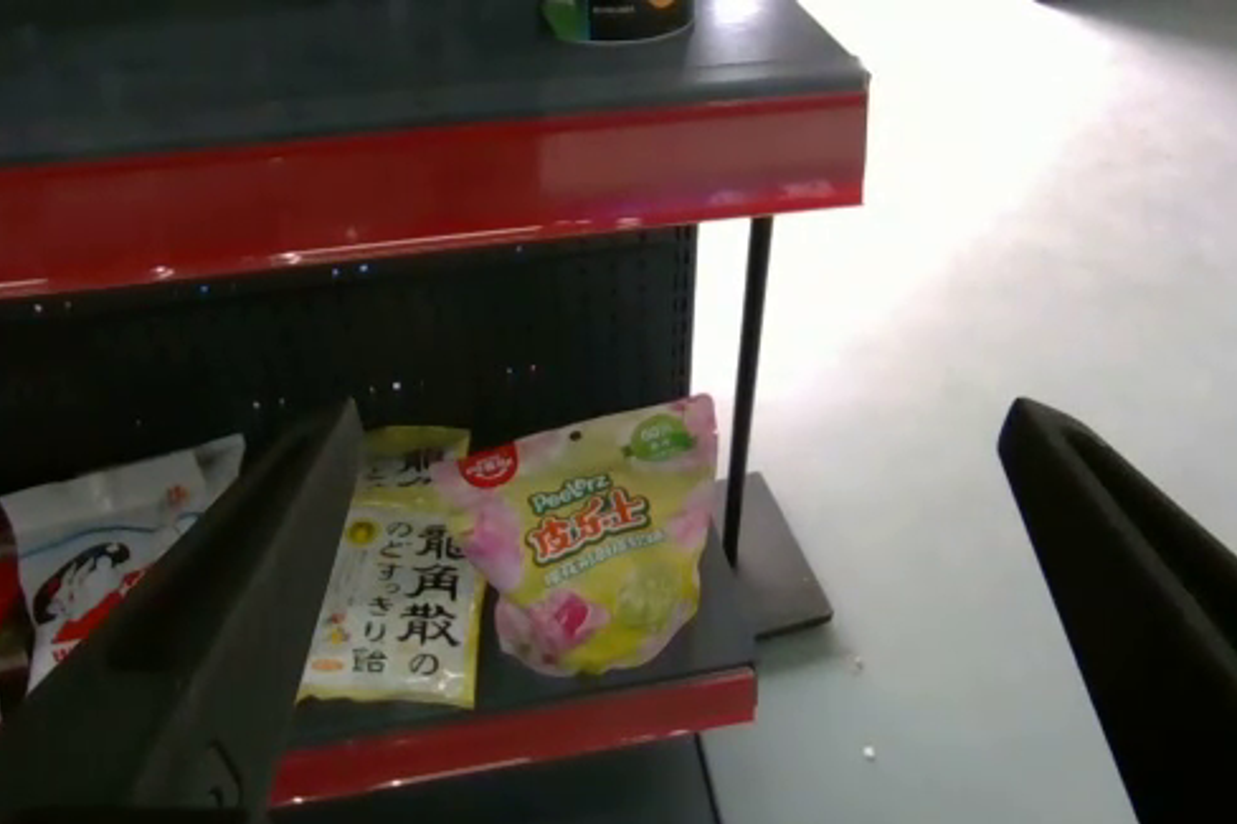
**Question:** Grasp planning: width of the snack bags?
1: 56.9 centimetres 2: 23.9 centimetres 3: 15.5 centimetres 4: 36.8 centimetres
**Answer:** 3

